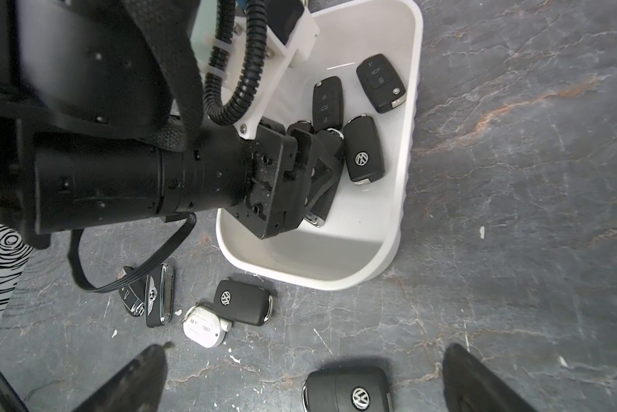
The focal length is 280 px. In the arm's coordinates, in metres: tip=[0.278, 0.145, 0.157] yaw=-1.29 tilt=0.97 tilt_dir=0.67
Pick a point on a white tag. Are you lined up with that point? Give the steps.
White tag: at (205, 326)
Spot straight below the gripper: (401, 335)
Error right in the image ≈ -0.192 m
Error up in the image ≈ 0.003 m
Image right, in the arm's axes = (cos(yaw), sin(yaw)) = (cos(-1.29), sin(-1.29)) = (0.277, -0.961)
Image up, in the arm's axes = (-sin(yaw), cos(yaw)) = (0.961, 0.277)
Move = error right * image right + error up * image up = -0.192 * (0.277, -0.961) + 0.003 * (0.961, 0.277) = (-0.050, 0.185) m
New position = tip + move = (0.278, 0.145) + (-0.050, 0.185) = (0.228, 0.330) m
Length of the move = sqrt((-0.050)^2 + 0.185^2) = 0.192 m
Lined up (within 0.02 m)? 0.192 >= 0.02, so no
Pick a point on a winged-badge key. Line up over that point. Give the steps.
Winged-badge key: at (158, 295)
Spot straight below the gripper: (401, 335)
Error right in the image ≈ -0.268 m
Error up in the image ≈ 0.033 m
Image right, in the arm's axes = (cos(yaw), sin(yaw)) = (cos(-1.29), sin(-1.29)) = (0.277, -0.961)
Image up, in the arm's axes = (-sin(yaw), cos(yaw)) = (0.961, 0.277)
Move = error right * image right + error up * image up = -0.268 * (0.277, -0.961) + 0.033 * (0.961, 0.277) = (-0.043, 0.267) m
New position = tip + move = (0.278, 0.145) + (-0.043, 0.267) = (0.235, 0.412) m
Length of the move = sqrt((-0.043)^2 + 0.267^2) = 0.270 m
Lined up to begin with (within 0.02 m)? 0.270 >= 0.02, so no
